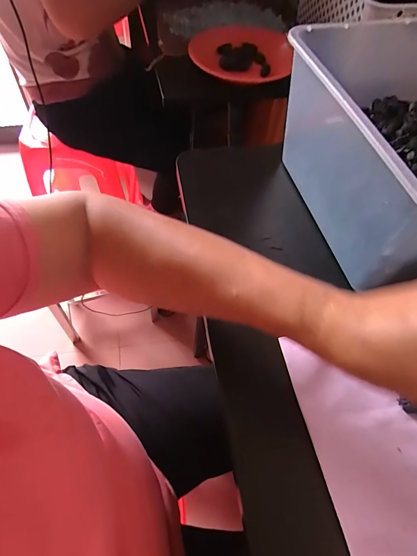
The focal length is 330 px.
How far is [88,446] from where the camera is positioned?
0.691 feet

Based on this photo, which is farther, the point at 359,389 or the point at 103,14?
the point at 103,14

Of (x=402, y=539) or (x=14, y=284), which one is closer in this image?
(x=14, y=284)

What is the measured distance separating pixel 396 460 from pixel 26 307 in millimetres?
343

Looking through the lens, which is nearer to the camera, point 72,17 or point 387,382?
point 387,382

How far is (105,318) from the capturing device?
3.658 ft

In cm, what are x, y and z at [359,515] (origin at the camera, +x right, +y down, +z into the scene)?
(11.7, 18.7, 24.7)

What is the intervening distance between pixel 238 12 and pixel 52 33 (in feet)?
1.364

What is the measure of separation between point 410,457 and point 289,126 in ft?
1.302

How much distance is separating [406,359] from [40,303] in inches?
10.97

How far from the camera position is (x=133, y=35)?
3.709 feet

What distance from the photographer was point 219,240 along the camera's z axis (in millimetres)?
268

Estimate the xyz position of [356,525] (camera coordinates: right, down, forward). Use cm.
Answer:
(11.3, 19.2, 24.2)

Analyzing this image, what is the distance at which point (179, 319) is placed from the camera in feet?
3.971

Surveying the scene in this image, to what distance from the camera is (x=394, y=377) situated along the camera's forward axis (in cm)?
18.4

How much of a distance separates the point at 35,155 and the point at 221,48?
621 mm

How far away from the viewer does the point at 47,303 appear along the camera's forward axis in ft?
0.945

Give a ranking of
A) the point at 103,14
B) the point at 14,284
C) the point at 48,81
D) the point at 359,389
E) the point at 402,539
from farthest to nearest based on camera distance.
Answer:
the point at 48,81, the point at 103,14, the point at 359,389, the point at 402,539, the point at 14,284

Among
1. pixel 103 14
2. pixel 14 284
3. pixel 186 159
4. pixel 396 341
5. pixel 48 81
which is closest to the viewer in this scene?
pixel 396 341

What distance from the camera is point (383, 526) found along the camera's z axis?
0.797ft

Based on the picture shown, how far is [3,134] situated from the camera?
151.2 centimetres

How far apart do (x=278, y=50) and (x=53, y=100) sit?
555 mm

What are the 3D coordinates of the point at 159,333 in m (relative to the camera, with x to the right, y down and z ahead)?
(-0.174, 0.200, 1.119)
